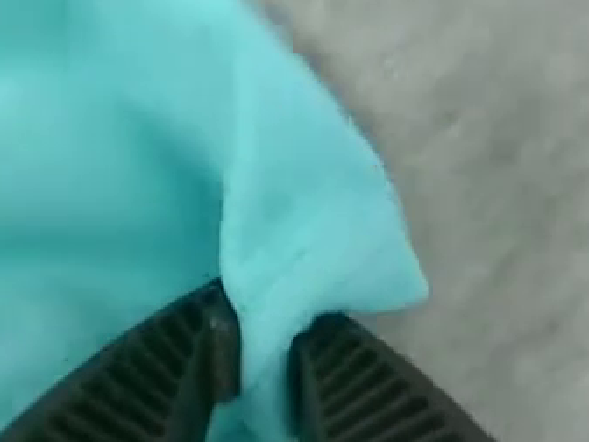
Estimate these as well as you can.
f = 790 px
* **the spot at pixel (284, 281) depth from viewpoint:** 12 cm
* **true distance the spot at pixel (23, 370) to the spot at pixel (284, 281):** 4 cm
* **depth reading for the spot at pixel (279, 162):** 12 cm
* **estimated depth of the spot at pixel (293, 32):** 13 cm
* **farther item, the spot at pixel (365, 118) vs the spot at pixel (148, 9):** the spot at pixel (365, 118)
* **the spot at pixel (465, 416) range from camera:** 10 cm
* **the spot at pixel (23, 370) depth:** 12 cm
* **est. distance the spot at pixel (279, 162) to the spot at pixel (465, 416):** 5 cm
